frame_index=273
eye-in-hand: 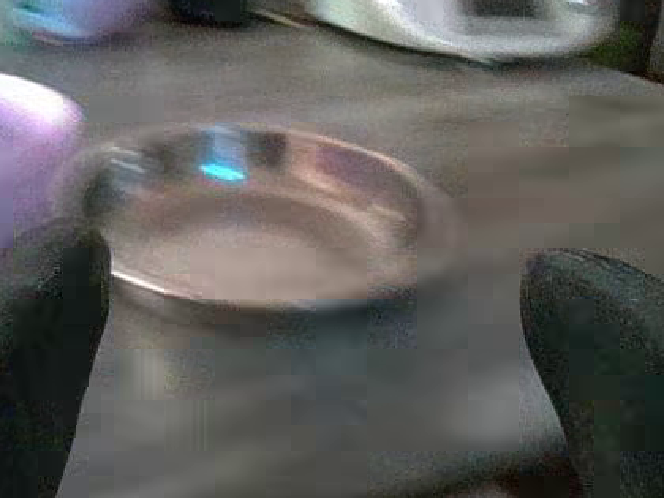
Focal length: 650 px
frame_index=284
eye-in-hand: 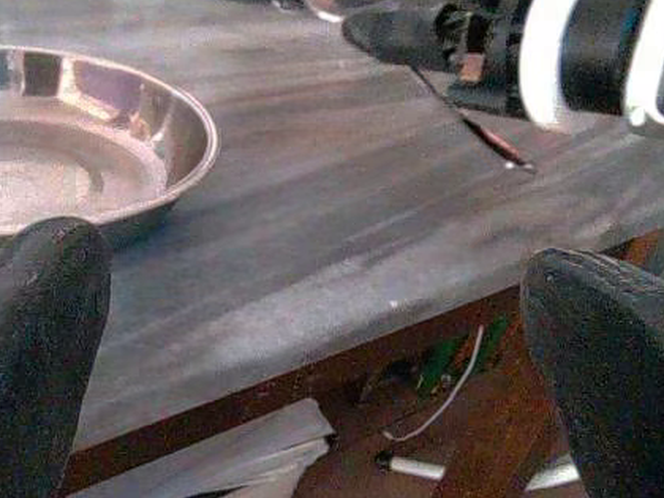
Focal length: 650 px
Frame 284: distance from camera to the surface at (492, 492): 26.1 inches.
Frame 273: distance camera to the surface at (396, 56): 25.1 inches.
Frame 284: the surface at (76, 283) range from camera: 3.3 inches.
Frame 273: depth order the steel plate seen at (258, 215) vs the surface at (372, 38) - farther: The surface at (372, 38).
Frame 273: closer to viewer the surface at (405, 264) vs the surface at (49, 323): The surface at (49, 323).
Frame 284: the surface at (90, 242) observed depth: 3.6 inches.
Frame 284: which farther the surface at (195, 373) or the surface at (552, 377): The surface at (195, 373).
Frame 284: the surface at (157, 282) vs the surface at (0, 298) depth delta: 5.8 inches.
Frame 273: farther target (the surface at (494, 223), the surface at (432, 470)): The surface at (494, 223).
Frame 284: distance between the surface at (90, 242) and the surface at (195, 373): 4.2 inches.
